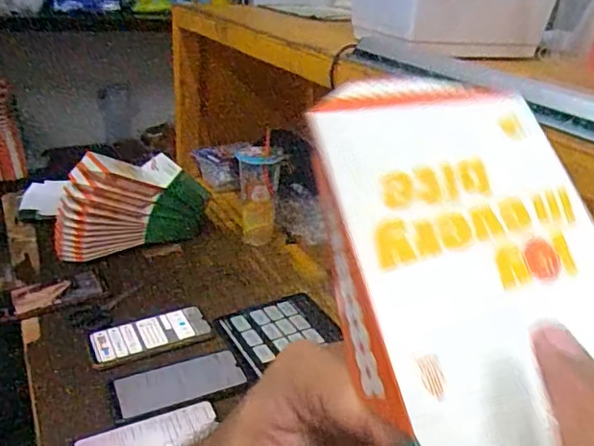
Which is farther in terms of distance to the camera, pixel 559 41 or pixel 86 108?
pixel 86 108

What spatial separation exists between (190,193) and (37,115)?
0.975m

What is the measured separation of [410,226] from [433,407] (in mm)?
58

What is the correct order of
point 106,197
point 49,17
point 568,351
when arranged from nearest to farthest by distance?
point 568,351, point 106,197, point 49,17

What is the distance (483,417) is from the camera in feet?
0.558

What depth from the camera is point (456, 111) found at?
0.709 feet

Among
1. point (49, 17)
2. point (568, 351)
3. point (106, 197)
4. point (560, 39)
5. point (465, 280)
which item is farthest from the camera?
point (49, 17)

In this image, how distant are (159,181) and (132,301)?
241mm

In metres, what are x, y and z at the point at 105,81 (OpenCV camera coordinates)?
(-0.596, -0.441, 1.684)

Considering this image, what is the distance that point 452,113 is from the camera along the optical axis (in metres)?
0.215

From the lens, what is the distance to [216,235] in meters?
1.058

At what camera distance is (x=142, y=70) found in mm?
1641

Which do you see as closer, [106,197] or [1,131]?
[106,197]

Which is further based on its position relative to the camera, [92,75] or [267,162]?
[92,75]

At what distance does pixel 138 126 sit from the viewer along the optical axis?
181.2 centimetres

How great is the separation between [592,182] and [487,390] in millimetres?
278

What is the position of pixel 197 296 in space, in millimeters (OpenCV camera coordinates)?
(-160, 118, 870)

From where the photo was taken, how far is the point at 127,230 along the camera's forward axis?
3.169 feet

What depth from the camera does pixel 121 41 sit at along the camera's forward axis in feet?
5.199

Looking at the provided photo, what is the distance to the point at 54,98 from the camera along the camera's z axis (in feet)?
5.585

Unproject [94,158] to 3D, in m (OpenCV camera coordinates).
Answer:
(-0.336, -0.108, 0.899)

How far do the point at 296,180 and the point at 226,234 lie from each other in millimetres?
191

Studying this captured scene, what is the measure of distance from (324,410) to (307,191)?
3.087 ft
